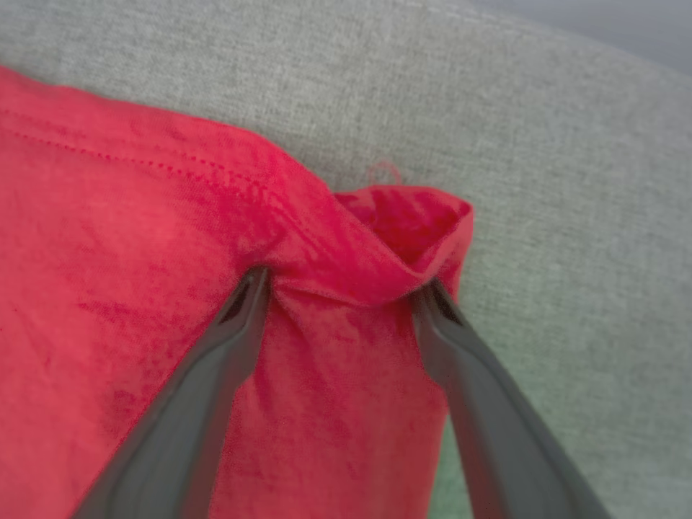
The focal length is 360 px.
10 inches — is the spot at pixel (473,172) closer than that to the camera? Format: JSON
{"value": true}

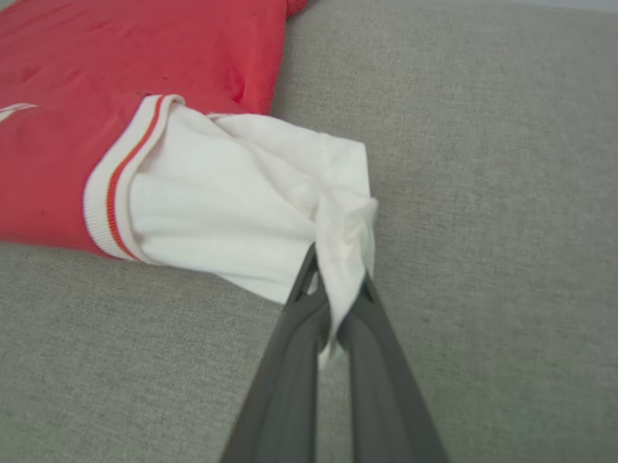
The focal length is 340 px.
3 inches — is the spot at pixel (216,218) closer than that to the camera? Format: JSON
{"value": false}

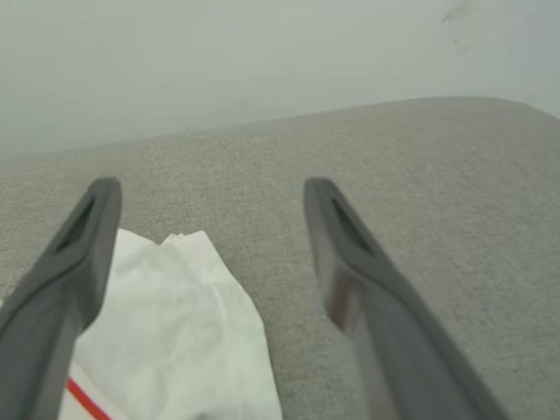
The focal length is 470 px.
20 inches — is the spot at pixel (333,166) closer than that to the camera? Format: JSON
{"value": true}

